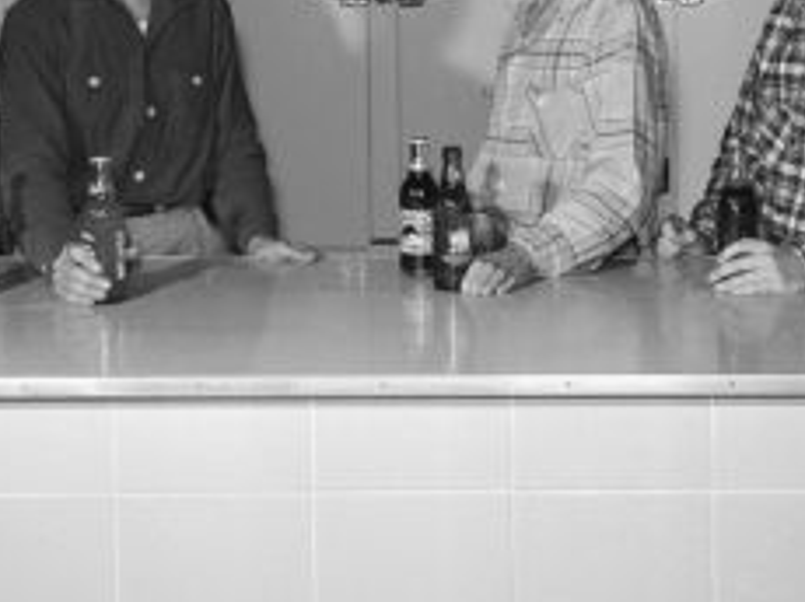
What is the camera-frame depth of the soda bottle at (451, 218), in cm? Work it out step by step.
Opposite edges: (457, 145), (452, 291)
Actual size across the line of sight ~ 20.2 cm
Apparent size = sqrt((457 - 452)**2 + (291 - 145)**2) = 146 px
Focal length ~ 2390 px
Depth = focal length * actual size / apparent size = 2390 * 20.2 / 146 = 330.7 cm
